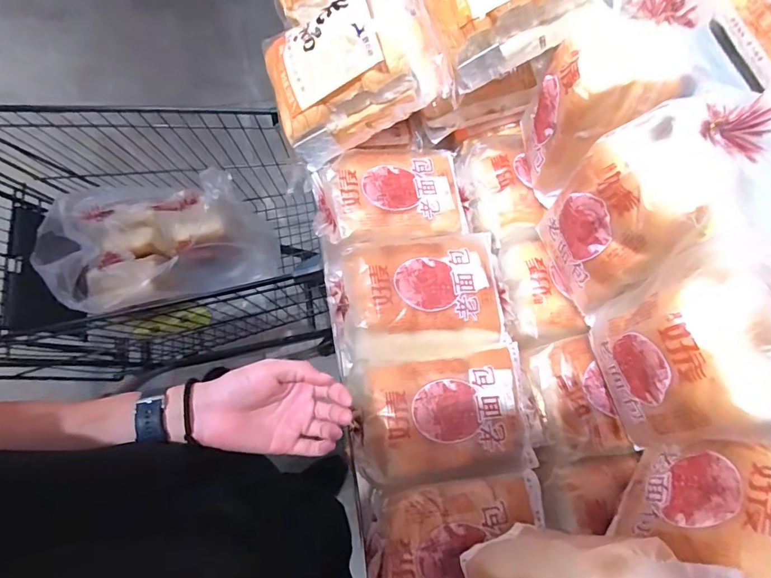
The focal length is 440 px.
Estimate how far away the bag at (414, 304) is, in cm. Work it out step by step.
Endpoints: (330, 308), (496, 280)
Actual size ≈ 20.6 cm
Apparent size = √((496 − 330)² + (308 − 280)²) = 168 px
Distance from the camera = focal length × actual size / apparent size = 440 × 20.6 / 168 = 54.0 cm
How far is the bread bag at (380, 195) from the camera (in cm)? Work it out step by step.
Endpoints: (314, 198), (457, 189)
Actual size ≈ 18.7 cm
Apparent size = √((457 − 314)² + (198 − 189)²) = 143 px
Distance from the camera = focal length × actual size / apparent size = 440 × 18.7 / 143 = 57.5 cm
